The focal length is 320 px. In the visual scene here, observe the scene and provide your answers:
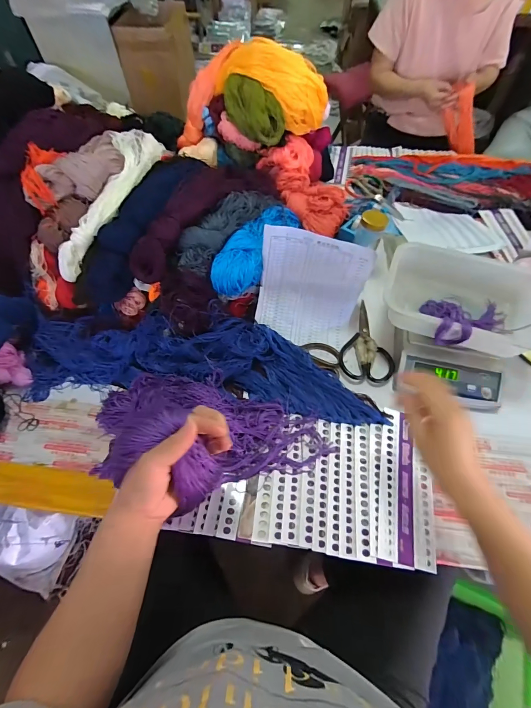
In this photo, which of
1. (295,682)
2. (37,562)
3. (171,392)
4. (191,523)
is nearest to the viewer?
(295,682)

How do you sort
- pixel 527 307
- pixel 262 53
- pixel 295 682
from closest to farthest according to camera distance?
pixel 295 682 < pixel 527 307 < pixel 262 53

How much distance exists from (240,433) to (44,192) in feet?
1.786

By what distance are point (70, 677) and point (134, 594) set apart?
7.8 centimetres

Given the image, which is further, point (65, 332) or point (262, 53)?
point (262, 53)

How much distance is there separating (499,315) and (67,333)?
86.6 cm

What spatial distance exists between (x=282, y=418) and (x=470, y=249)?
0.644m

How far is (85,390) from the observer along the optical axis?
2.118 feet

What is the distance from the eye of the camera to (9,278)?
61.7cm

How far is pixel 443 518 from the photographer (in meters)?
0.500

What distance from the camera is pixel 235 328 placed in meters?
0.650

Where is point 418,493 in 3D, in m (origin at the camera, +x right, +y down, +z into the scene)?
(0.250, 0.228, 0.524)

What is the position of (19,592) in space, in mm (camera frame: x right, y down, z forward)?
(-793, 772, 1040)

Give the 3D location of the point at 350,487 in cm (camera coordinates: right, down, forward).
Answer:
(13.9, 21.9, 52.8)

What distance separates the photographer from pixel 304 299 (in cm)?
68.6

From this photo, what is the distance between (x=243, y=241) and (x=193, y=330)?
0.200m

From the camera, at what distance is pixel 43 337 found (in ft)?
2.085

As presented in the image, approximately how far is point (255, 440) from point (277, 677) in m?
0.306

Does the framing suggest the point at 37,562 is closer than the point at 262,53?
No

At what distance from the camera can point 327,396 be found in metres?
0.597

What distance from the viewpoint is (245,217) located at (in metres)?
0.671

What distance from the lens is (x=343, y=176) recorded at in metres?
1.075
